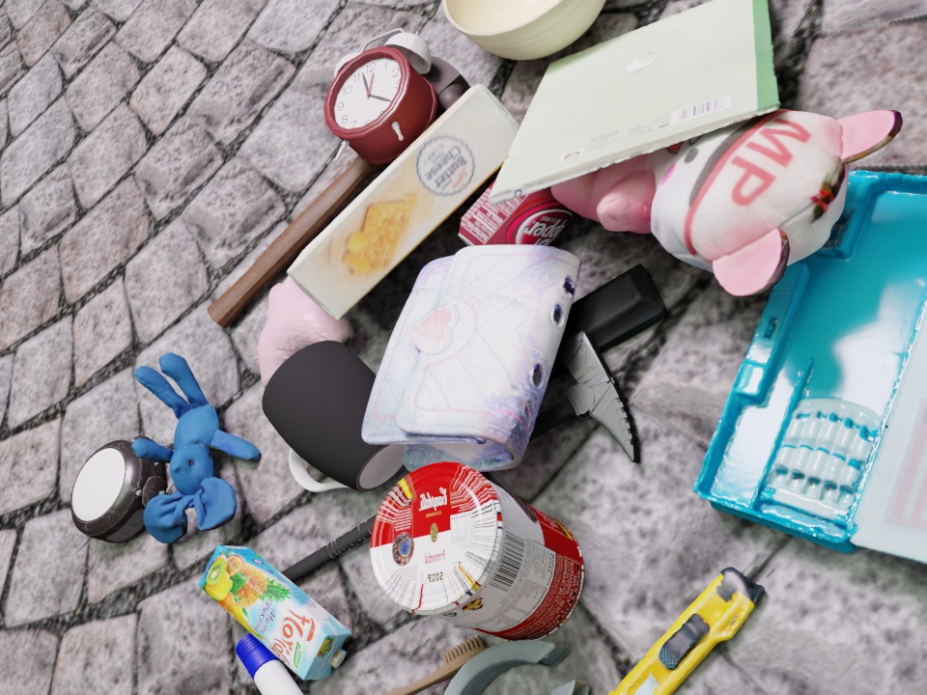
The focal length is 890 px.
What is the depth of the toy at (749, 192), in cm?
56.0
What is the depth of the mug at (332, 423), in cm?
67.7
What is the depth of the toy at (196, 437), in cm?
75.9
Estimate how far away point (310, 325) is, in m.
0.73
